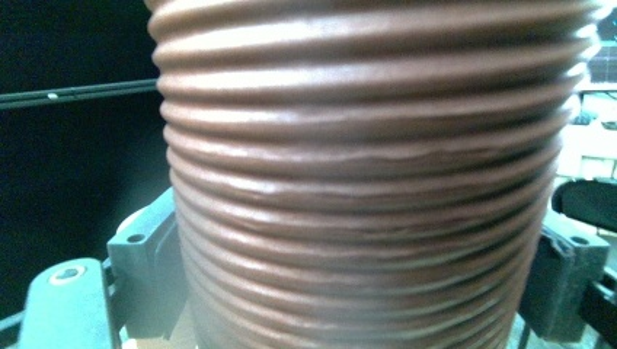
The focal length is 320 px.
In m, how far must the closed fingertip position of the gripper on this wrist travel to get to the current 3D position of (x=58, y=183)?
1.27

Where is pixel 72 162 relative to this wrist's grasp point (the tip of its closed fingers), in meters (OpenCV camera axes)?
(-0.817, -0.048, 0.963)

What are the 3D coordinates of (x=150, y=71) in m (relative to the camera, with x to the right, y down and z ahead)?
(-0.576, -0.374, 1.152)

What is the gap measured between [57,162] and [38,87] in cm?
24.0

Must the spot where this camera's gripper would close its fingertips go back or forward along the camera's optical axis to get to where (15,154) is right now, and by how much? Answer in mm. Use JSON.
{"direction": "forward", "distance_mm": 867}

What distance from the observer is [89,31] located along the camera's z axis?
101.1 cm

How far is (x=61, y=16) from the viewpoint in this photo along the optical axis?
962 mm

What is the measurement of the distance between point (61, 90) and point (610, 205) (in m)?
1.60

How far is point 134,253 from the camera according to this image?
2.65 inches

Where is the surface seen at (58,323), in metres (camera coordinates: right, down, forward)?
(-0.042, 0.025, 0.053)

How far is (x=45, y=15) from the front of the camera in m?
0.94

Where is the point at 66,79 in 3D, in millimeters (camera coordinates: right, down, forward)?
(-773, -304, 1004)

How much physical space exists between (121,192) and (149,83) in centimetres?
42.1

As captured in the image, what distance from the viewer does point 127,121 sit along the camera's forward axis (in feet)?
3.77

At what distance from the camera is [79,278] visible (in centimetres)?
6.3

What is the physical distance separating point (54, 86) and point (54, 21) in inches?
7.64

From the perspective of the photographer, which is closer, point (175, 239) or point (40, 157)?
point (175, 239)

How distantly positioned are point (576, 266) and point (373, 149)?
0.188 ft

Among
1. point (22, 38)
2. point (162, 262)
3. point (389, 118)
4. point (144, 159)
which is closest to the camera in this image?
point (389, 118)

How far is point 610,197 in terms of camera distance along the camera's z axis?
2.610 feet

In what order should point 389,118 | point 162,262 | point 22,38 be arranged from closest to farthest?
point 389,118 → point 162,262 → point 22,38

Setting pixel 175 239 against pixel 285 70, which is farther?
pixel 175 239

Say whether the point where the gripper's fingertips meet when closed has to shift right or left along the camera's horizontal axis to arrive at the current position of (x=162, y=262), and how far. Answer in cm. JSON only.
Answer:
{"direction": "left", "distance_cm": 4.2}

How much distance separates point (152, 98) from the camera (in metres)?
1.18

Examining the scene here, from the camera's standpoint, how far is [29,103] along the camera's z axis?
96.2 cm

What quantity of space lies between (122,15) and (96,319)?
50.84 inches
